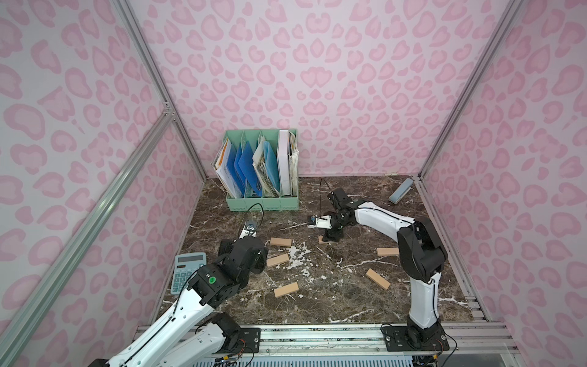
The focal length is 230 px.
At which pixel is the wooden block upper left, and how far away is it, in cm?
(283, 242), 98.6 cm
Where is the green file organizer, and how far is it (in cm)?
(255, 169), 97.3 cm
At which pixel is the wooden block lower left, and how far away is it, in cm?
(293, 287), 85.8 cm
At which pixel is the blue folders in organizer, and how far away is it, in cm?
(242, 169), 100.8 cm
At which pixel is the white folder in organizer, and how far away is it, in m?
(283, 160), 0.961 m
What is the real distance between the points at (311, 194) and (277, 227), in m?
0.25
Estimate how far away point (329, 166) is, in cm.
123.5
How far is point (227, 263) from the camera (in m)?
0.54
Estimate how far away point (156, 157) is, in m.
0.90
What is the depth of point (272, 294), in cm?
84.8
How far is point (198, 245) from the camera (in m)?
0.98
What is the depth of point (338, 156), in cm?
118.3
